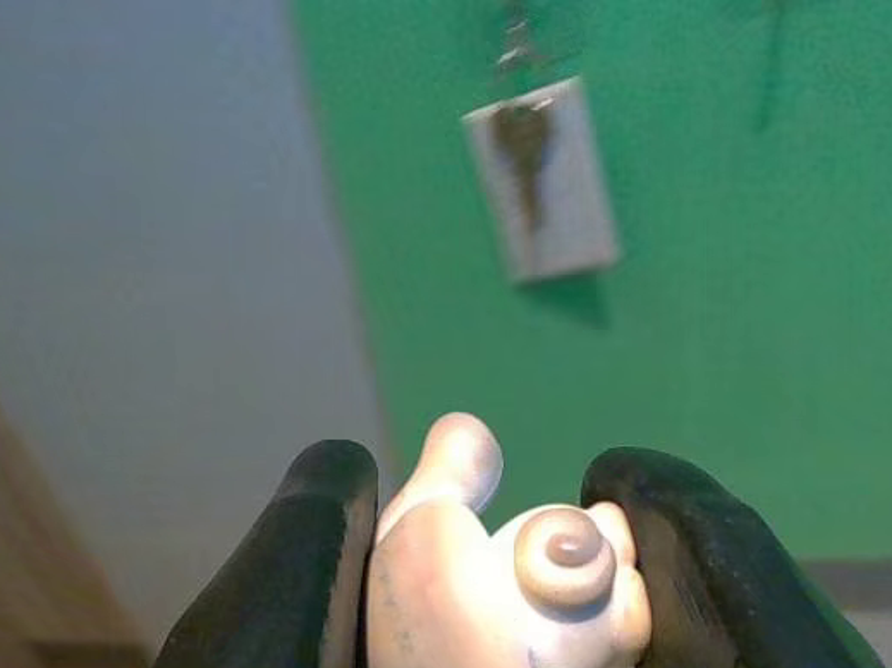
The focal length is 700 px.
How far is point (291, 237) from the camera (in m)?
0.356
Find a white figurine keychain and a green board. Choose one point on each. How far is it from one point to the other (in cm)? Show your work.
White figurine keychain: at (487, 625), depth: about 7.3 cm
Green board: at (781, 335), depth: about 32.8 cm
Gap in the image plane: about 16.7 cm
Depth gap = 32.8 - 7.3 = 25.5 cm
Straight-line distance = sqrt(gap in the image plane^2 + depth gap^2) = sqrt(16.7^2 + 25.5^2) = 30.5 cm
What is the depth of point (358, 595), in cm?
7.9
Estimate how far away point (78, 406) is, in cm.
45.4
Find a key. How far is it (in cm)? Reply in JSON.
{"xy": [521, 124], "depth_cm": 28.8}
